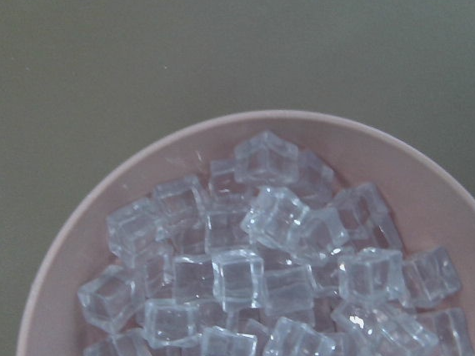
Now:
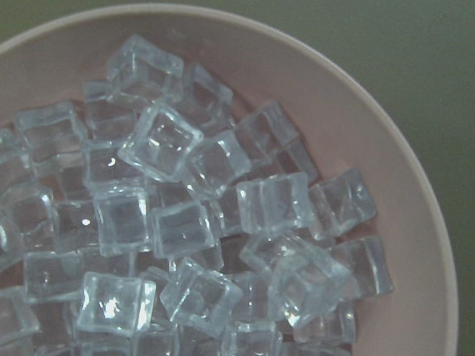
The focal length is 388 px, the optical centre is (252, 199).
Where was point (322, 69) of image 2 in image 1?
[427, 168]
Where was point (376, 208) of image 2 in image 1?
[460, 283]
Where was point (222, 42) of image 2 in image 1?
[337, 137]
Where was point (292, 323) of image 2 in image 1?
out of view
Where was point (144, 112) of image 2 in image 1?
[264, 190]
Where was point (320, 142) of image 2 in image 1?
[409, 218]
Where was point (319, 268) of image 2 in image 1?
[411, 336]
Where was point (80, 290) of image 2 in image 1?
[193, 338]
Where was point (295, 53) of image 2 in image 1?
[403, 153]
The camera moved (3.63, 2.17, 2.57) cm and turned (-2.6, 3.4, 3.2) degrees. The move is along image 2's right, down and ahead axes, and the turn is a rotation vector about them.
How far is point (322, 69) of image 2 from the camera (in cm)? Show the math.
Match in image 1: (427, 168)
Lens distortion: small
Without the rotation = (427, 168) rotated by (2.6, -3.4, -3.2) degrees = (398, 142)
Shift in x = 398 − 322 = 76 px
Pixels from centre = 398 − 252 = 146 px
Depth = (focal length × move right − pixels from centre × move ahead) ÷ shift = (388 × 3.63 − 146 × 2.57) ÷ 76 = (1408.44 − 375.22) ÷ 76 = 1033.22 ÷ 76 = 13.6 cm
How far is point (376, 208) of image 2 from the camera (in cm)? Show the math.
Match in image 1: (460, 283)
Lens distortion: small
Without the rotation = (460, 283) rotated by (2.6, -3.4, -3.2) degrees = (433, 252)
Shift in x = 433 − 376 = 57 px
Pixels from centre = 433 − 252 = 181 px
Depth = (focal length × move right − pixels from centre × move ahead) ÷ shift = (388 × 3.63 − 181 × 2.57) ÷ 57 = (1408.44 − 465.17) ÷ 57 = 943.27 ÷ 57 = 16.5 cm
